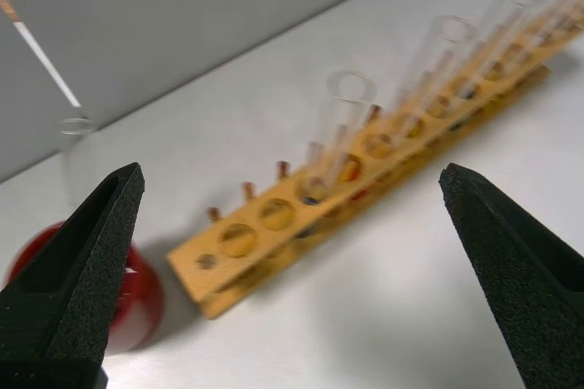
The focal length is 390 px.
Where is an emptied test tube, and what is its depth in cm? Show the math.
Location: (76, 146)
Endpoints: (62, 164), (95, 161)
Size in pixels = √((95 - 62)² + (164 - 161)²) = 33 px
Physical size ≈ 3.2 cm
Distance = focal length × physical size / size in pixels = 390 × 3.2 / 33 = 37.8 cm
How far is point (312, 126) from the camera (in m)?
0.386
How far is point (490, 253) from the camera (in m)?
0.095
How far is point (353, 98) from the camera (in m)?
0.400
